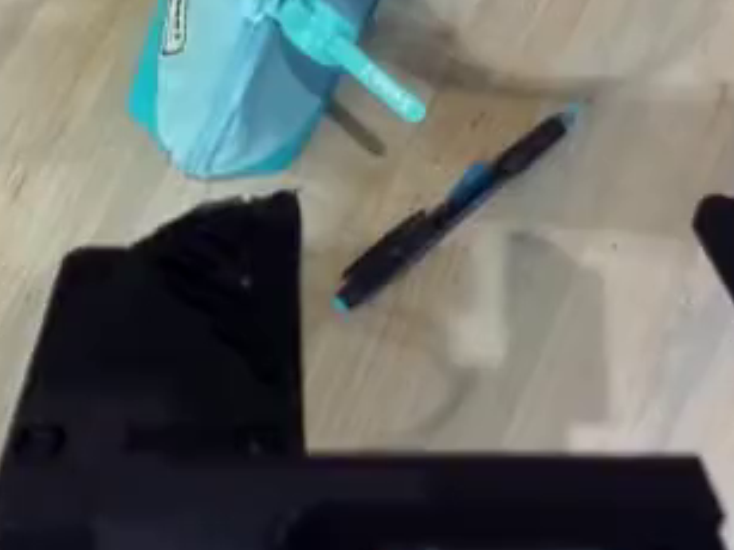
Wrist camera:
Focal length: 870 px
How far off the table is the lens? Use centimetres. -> 38.6
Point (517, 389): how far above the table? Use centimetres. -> 0.0
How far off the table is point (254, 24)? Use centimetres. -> 9.9
